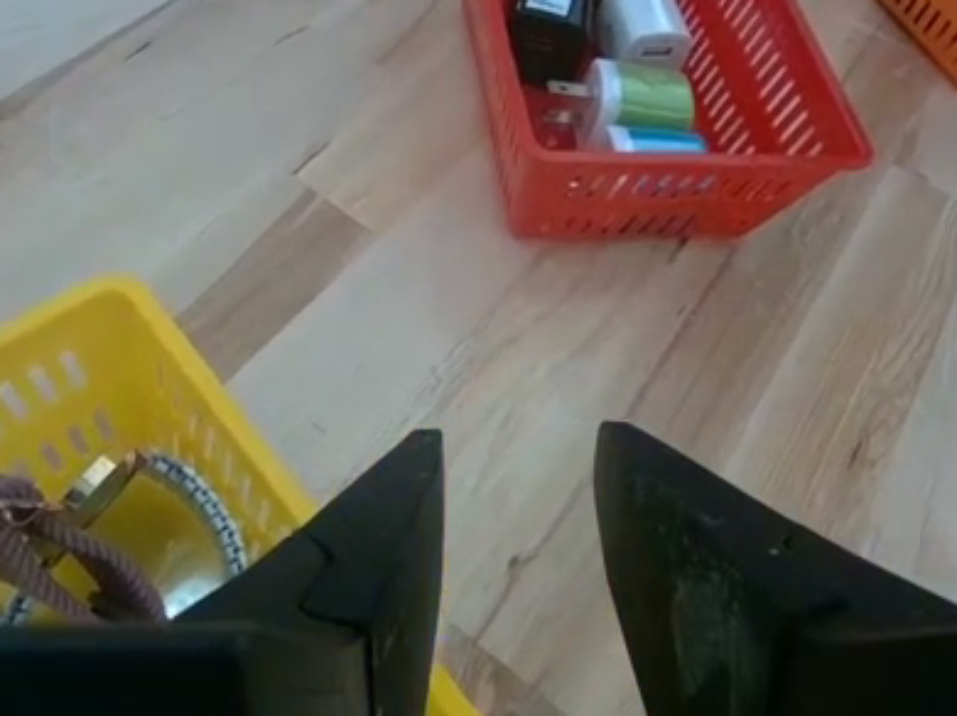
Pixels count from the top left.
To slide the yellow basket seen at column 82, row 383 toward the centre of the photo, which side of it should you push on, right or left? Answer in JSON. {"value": "left"}
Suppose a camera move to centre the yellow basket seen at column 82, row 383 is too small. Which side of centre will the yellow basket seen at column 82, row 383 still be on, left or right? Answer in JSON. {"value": "left"}
